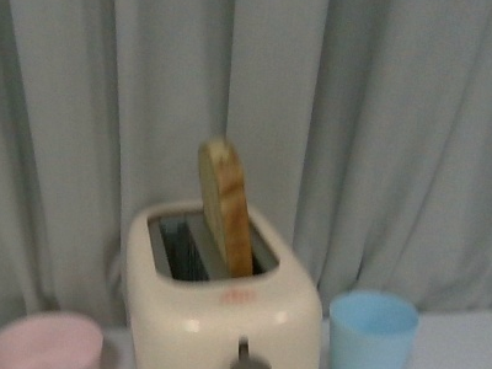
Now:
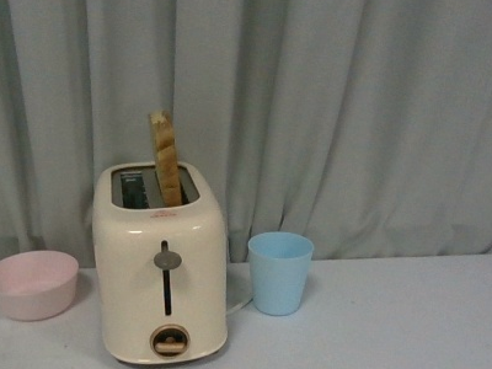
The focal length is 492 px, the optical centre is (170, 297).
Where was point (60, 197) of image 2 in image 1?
[78, 247]
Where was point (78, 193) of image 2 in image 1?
[100, 242]
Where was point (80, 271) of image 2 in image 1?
[104, 339]
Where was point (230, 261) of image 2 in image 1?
hidden
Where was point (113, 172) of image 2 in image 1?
[150, 221]
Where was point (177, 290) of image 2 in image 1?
out of view
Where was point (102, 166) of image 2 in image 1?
[133, 209]
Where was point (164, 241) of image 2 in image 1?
[243, 343]
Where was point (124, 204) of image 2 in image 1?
[173, 273]
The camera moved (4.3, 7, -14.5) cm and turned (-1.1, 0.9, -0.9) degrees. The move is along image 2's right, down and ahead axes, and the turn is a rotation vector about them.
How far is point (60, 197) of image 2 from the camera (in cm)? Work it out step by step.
In image 1: (78, 247)
Lens distortion: small
Without the rotation = (78, 247) rotated by (1.1, -0.9, 0.9) degrees = (71, 236)
Shift in y = 236 - 197 = 39 px
Pixels from centre = 236 - 297 = -61 px
Depth = (focal length * move down - pixels from centre * move ahead) / shift = (492 * 7 - (-61) * (-14.5)) / 39 = (3444 - 884.5) / 39 = 2559.5 / 39 = 65.6 cm
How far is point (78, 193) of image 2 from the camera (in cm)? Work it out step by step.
In image 1: (100, 242)
Lens distortion: small
Without the rotation = (100, 242) rotated by (1.1, -0.9, 0.9) degrees = (93, 231)
Shift in y = 231 - 193 = 38 px
Pixels from centre = 231 - 297 = -66 px
Depth = (focal length * move down - pixels from centre * move ahead) / shift = (492 * 7 - (-66) * (-14.5)) / 38 = (3444 - 957) / 38 = 2487 / 38 = 65.4 cm
